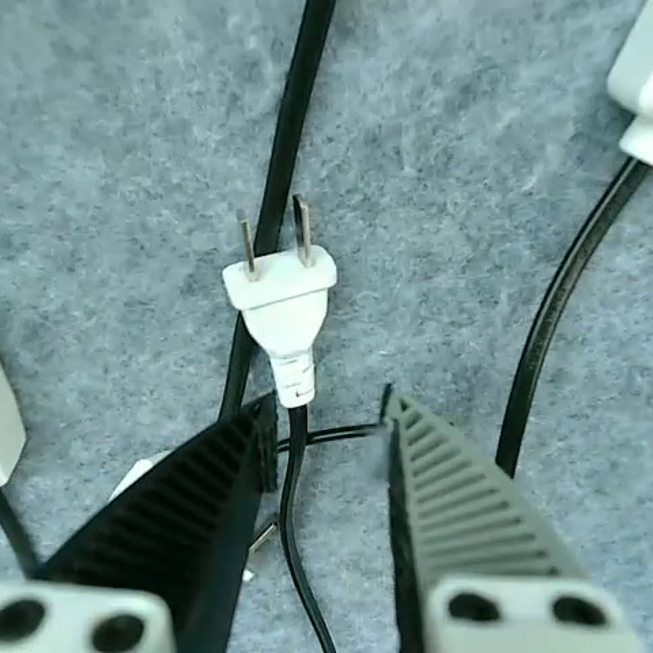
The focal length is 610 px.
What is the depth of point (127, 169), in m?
0.132
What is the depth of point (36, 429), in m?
0.170
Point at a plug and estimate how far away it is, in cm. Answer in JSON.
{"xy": [276, 289], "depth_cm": 13.0}
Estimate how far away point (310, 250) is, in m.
0.133
